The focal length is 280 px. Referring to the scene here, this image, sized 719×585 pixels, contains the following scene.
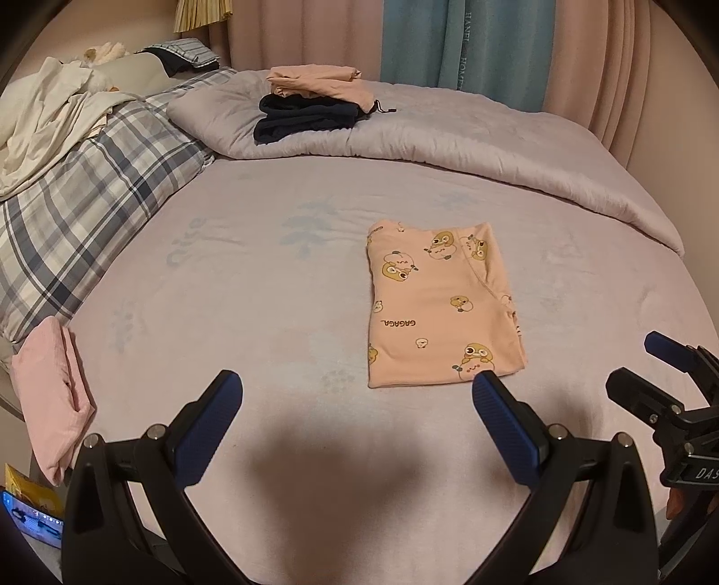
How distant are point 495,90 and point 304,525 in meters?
1.573

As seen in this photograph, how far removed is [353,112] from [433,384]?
0.557 m

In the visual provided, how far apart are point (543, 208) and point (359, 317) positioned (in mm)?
488

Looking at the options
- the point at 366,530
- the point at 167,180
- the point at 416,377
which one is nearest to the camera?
the point at 366,530

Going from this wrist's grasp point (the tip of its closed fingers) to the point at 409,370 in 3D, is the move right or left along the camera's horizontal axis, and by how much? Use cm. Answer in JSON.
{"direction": "right", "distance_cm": 4.7}

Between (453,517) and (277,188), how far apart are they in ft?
1.823

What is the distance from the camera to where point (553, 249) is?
39.5 centimetres

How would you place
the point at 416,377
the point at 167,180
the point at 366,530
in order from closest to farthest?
the point at 366,530 → the point at 416,377 → the point at 167,180

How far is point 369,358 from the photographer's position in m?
0.257

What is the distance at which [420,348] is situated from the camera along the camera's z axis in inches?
10.00

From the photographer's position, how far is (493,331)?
25.5 centimetres

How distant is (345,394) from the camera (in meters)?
0.246

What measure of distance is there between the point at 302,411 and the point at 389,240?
22.1cm

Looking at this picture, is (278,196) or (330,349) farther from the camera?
(278,196)

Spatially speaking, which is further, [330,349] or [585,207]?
[585,207]

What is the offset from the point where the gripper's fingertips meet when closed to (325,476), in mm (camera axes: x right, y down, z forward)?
(-27, 110, 65)

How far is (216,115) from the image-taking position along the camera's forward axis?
1.691ft

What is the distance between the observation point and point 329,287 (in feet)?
1.084

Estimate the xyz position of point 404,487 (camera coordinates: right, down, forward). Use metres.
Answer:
(0.038, 0.154, 0.190)

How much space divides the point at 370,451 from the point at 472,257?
9.49 inches

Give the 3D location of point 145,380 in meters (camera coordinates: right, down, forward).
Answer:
(-0.242, 0.090, 0.238)

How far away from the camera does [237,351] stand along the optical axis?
271mm

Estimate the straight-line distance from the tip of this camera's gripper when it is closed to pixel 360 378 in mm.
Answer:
132

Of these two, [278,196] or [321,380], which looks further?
[278,196]

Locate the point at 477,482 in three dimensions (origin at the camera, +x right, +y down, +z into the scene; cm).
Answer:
(10.4, 15.9, 18.9)

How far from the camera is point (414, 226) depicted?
1.350ft

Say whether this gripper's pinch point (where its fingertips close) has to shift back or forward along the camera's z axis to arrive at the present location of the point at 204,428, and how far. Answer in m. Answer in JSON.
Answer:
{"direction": "back", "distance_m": 0.057}
